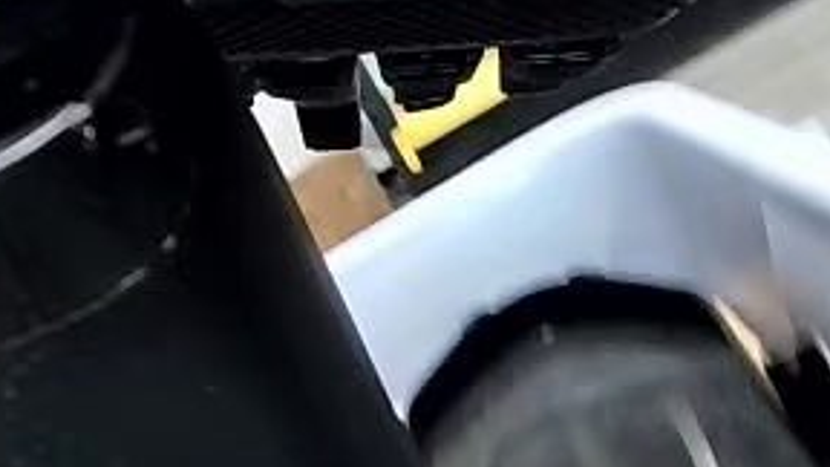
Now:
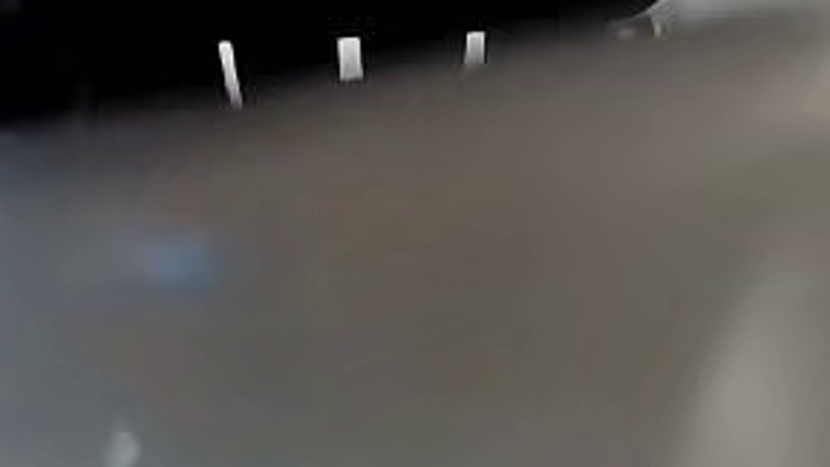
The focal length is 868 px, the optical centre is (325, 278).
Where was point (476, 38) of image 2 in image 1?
on the gripper
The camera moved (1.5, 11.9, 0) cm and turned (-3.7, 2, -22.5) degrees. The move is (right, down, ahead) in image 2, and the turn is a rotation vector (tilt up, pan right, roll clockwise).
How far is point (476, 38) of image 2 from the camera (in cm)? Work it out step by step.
Same point in image 1: it moves with the camera, so can't triangulate
Depth by eye ~ 7.4 cm
